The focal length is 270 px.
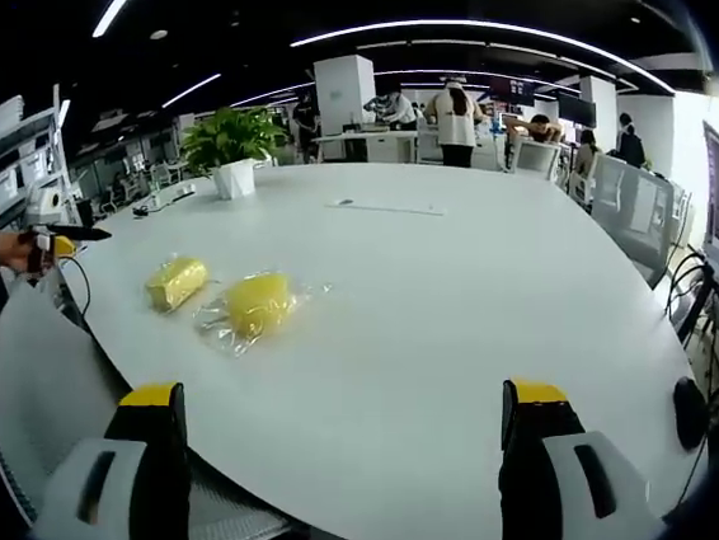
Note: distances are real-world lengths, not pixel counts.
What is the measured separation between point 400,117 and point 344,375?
394.5cm

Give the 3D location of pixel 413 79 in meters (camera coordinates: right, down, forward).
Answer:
(1.335, -4.446, 5.027)

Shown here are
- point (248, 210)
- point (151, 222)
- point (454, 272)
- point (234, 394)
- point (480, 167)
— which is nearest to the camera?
point (234, 394)

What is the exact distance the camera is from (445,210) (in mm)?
581

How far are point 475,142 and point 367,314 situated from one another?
2.645 meters

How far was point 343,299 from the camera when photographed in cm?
33.4

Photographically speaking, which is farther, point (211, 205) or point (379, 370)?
point (211, 205)

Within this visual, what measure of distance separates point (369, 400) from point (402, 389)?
3.1 centimetres

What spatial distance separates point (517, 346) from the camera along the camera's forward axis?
0.238m

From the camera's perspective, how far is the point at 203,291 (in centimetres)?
36.6

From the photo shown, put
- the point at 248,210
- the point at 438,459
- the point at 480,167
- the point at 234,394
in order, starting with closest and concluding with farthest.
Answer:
the point at 438,459 → the point at 234,394 → the point at 248,210 → the point at 480,167

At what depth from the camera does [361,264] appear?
0.402 m

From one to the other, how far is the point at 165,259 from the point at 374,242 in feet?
1.498

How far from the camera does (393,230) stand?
504 mm

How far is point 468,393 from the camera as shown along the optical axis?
0.666 feet

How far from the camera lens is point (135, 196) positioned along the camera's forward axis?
4.248 metres

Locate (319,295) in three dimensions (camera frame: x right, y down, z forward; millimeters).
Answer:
(-52, 33, 344)

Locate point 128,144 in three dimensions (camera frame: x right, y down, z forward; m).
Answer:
(-5.125, -2.858, 3.814)

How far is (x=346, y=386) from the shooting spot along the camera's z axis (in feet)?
0.730

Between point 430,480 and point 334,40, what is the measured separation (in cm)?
542.6

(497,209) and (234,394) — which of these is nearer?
(234,394)

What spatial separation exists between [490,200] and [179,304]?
0.740 m

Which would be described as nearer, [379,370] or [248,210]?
[379,370]
